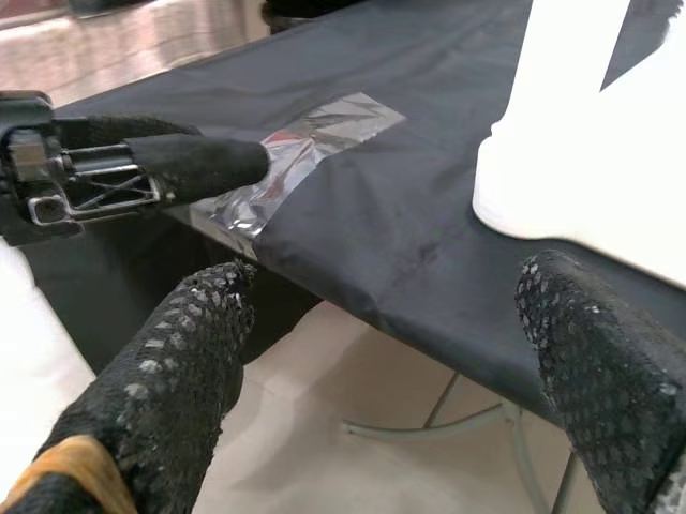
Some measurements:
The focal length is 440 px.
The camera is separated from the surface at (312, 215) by 276 millimetres.
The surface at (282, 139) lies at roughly 353 millimetres from the camera.
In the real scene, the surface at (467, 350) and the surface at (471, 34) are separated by 453 millimetres, point to point.
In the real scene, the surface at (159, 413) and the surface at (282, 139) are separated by 313 millimetres, point to point.
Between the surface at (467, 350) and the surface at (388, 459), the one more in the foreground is the surface at (467, 350).
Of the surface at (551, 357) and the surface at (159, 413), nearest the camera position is the surface at (159, 413).
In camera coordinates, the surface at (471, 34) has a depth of 521 millimetres.
